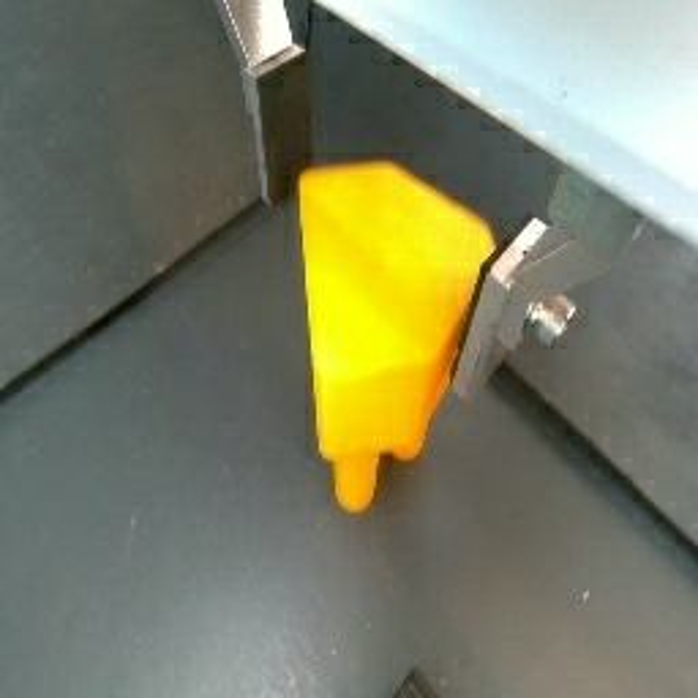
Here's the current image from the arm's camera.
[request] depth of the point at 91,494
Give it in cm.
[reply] 20.0
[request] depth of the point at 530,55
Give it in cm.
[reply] 6.6
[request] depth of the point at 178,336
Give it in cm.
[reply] 24.1
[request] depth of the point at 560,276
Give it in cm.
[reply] 10.0
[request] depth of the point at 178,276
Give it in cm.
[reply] 26.0
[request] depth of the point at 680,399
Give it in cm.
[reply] 18.3
